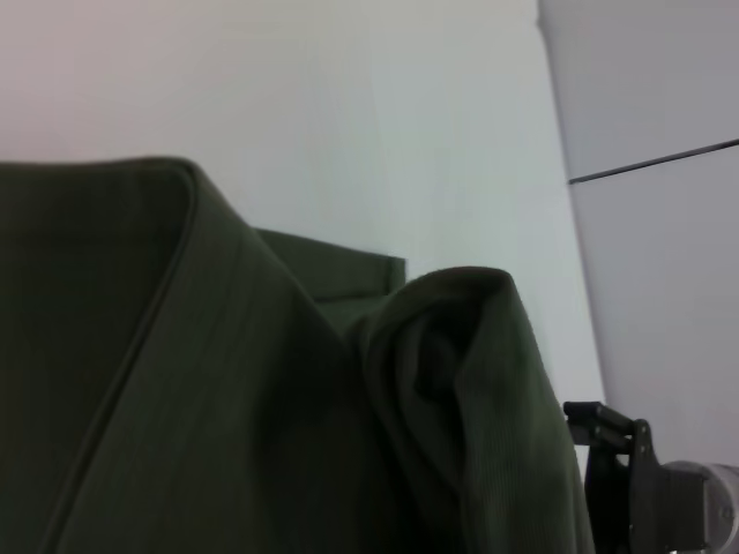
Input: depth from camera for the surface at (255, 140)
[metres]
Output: 0.359
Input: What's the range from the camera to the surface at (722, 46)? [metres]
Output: 0.707
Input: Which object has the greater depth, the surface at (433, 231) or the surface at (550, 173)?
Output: surface at (550, 173)
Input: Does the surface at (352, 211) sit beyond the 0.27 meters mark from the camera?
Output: Yes
